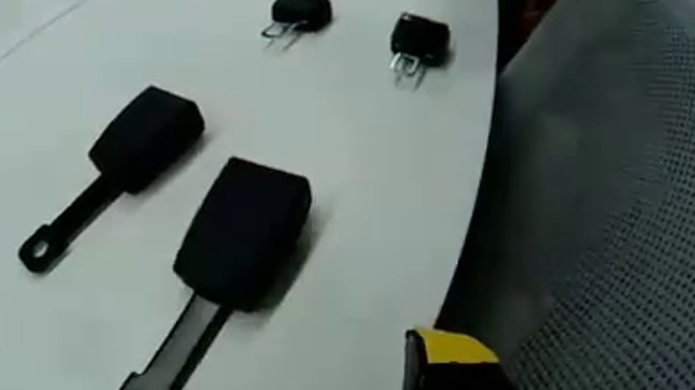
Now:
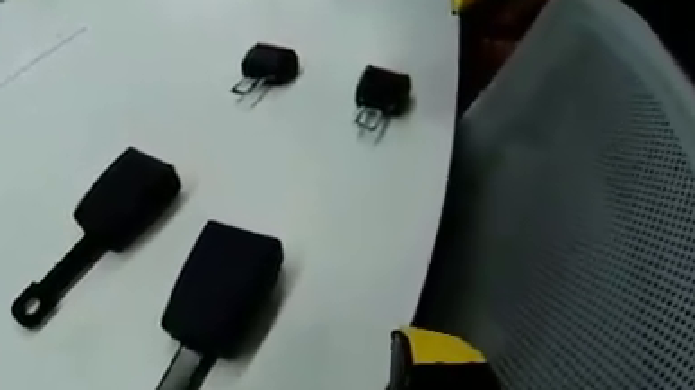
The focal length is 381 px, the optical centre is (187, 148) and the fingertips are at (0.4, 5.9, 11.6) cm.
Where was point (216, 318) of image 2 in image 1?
[234, 265]
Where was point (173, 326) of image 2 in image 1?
[186, 271]
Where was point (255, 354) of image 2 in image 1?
[277, 307]
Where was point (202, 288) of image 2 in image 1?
[220, 231]
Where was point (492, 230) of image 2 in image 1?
[533, 202]
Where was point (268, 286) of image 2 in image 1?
[294, 232]
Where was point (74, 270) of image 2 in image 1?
[87, 212]
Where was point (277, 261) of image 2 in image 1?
[304, 203]
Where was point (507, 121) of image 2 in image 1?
[546, 87]
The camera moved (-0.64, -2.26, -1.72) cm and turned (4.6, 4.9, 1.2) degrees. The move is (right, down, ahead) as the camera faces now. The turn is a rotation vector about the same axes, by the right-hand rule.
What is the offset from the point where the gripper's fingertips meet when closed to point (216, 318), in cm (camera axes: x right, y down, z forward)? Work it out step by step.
In image 1: (234, 265)
Lens distortion: too large to triangulate
Depth ≈ 18.8 cm
Right of the camera ≈ 1.5 cm
Down from the camera ≈ 9.0 cm
From the fingertips = (right, down, depth) - fingertips = (1.5, 9.0, 18.8) - (0.4, 5.9, 11.6) = (1.1, 3.1, 7.2) cm
Would closing now pinch that exact spot? no
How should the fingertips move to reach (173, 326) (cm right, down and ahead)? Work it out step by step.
In image 1: (186, 271)
Lens distortion: too large to triangulate
Depth ≈ 19.5 cm
Right of the camera ≈ -0.8 cm
Down from the camera ≈ 9.9 cm
From the fingertips = (right, down, depth) - fingertips = (-0.8, 9.9, 19.5) - (0.4, 5.9, 11.6) = (-1.2, 4.0, 7.9) cm
Would closing now pinch that exact spot? no
